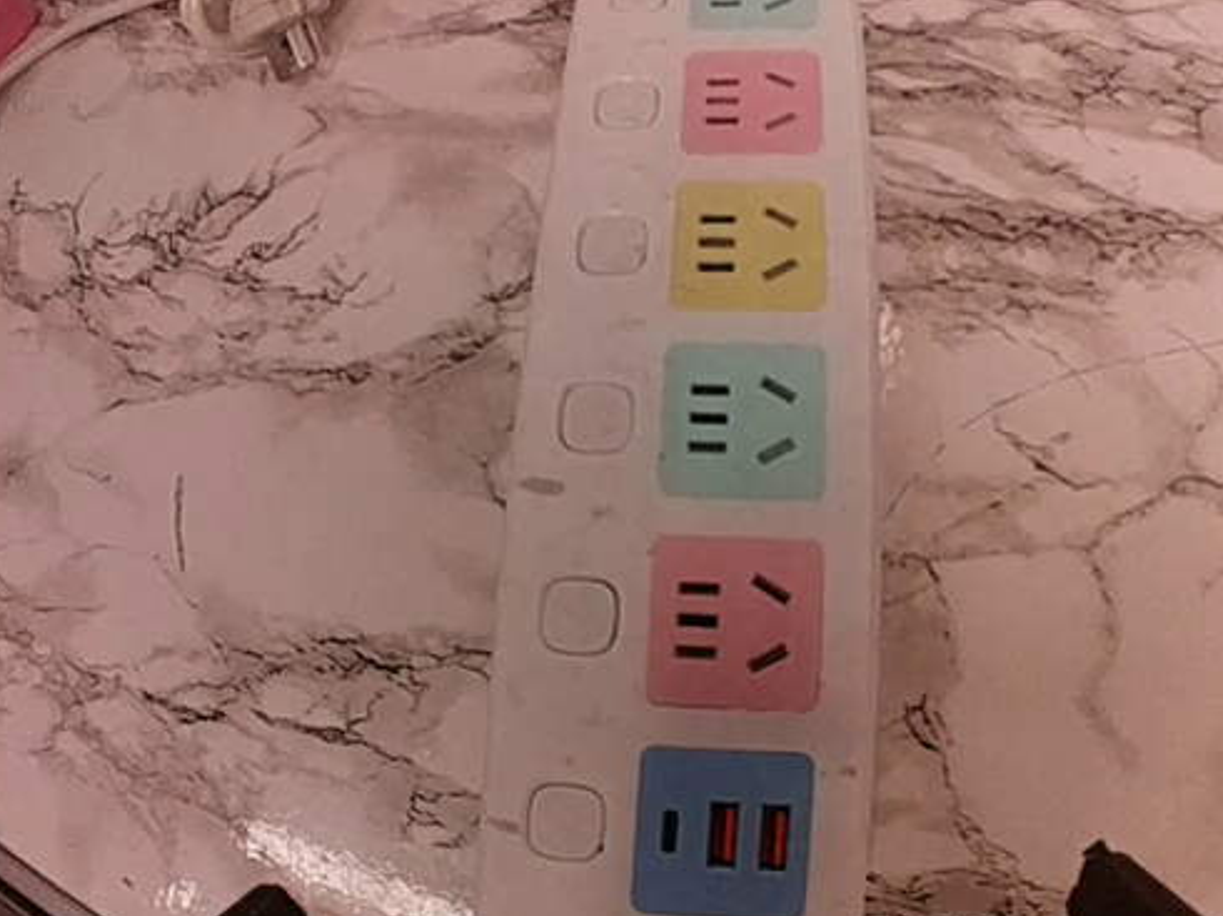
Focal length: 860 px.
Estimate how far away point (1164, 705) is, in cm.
18.0
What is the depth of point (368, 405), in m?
0.22
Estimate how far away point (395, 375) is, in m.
0.22
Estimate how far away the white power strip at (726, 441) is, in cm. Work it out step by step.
True span ≈ 7.4 cm
Endpoints: (519, 427), (872, 452)
Span in the image = √((872 - 519)² + (452 - 427)²) = 354 px
Depth = focal length × true span / span in the image = 860 × 7.4 / 354 = 18.0 cm
